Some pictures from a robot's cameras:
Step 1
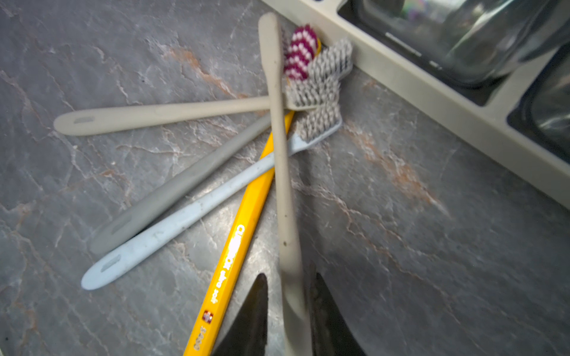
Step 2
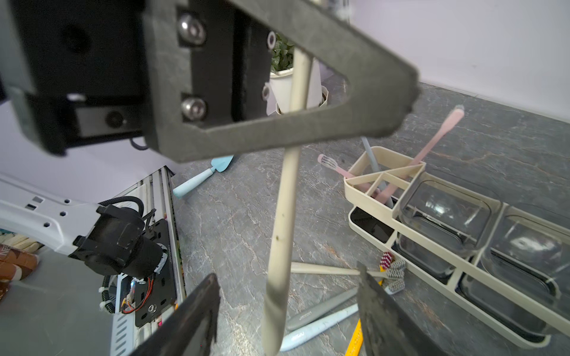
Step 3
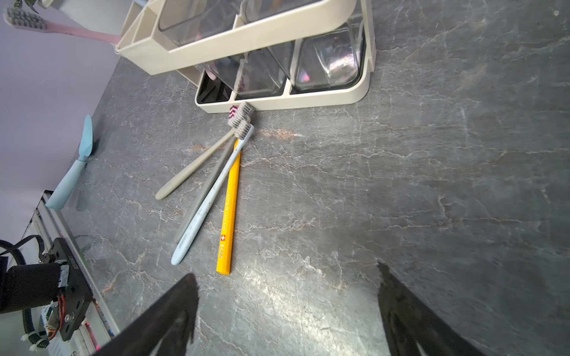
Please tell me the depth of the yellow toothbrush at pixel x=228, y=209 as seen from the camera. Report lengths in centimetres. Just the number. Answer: 21.9
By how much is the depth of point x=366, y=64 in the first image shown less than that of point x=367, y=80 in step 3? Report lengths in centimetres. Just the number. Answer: 8.5
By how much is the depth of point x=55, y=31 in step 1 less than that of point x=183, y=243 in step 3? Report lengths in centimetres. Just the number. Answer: 9.7
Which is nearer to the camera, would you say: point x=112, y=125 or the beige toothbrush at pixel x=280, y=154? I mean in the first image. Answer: beige toothbrush at pixel x=280, y=154
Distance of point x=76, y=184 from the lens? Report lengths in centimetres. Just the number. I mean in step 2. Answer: 53.9
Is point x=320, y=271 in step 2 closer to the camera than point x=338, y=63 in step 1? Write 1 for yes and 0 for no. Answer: 0
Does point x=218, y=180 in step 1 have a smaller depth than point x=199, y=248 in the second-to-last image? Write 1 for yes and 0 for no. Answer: 1
